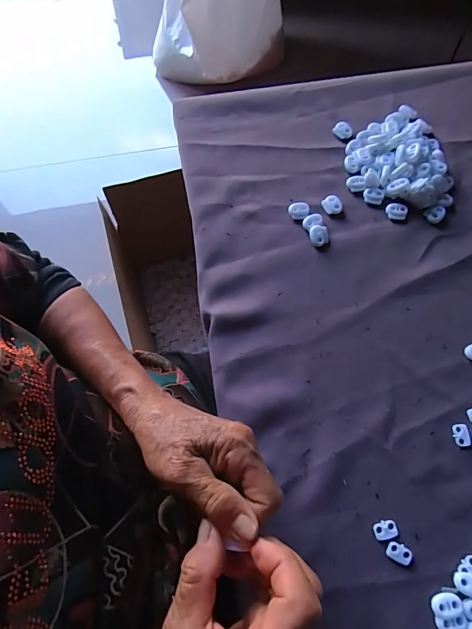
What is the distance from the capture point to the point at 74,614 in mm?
182

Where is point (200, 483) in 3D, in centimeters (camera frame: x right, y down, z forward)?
(-2.1, 9.8, 20.4)

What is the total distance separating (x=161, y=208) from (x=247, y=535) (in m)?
0.685

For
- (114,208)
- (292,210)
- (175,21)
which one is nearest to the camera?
(292,210)

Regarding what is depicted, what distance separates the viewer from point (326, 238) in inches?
14.93

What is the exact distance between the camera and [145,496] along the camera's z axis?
25.1cm

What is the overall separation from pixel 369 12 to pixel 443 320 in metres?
1.432

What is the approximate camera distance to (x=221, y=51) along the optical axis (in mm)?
1102

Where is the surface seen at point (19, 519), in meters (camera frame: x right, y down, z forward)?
(-0.109, 0.104, 0.175)

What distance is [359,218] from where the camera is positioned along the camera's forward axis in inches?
15.55

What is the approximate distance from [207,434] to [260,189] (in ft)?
0.932

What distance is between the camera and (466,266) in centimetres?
37.3

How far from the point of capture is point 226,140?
0.431 meters

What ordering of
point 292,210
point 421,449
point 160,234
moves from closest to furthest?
point 421,449 → point 292,210 → point 160,234

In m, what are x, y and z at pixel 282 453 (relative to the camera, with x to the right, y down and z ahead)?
(0.039, 0.120, 0.308)

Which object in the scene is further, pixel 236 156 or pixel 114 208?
pixel 114 208

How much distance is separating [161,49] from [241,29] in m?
0.272

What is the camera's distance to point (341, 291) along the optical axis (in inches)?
14.26

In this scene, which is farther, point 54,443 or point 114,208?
point 114,208

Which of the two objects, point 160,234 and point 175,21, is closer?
point 160,234

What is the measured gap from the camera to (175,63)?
1.167 metres

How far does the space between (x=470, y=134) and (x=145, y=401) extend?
46.7 centimetres

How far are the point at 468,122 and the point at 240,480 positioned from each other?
0.476m
